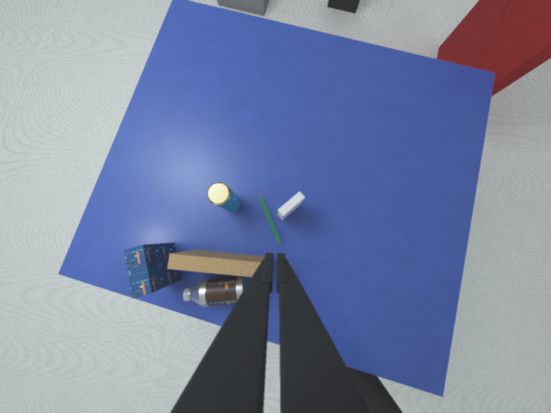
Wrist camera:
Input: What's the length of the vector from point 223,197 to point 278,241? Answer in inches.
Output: 7.9
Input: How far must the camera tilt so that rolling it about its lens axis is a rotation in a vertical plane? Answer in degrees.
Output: 82
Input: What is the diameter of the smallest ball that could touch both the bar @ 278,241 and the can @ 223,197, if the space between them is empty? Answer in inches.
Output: 2.1
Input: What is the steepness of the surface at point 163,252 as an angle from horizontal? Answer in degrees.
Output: 90
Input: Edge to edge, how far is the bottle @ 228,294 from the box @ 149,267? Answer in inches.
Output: 1.2
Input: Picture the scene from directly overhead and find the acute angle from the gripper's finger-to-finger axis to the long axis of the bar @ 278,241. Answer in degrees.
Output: 66
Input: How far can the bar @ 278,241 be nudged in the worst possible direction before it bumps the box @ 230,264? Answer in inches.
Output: 1.6
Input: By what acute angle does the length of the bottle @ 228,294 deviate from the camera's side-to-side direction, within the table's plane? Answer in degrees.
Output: 6
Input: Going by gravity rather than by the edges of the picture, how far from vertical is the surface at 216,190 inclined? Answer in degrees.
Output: 90
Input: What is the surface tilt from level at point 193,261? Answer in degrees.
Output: 0
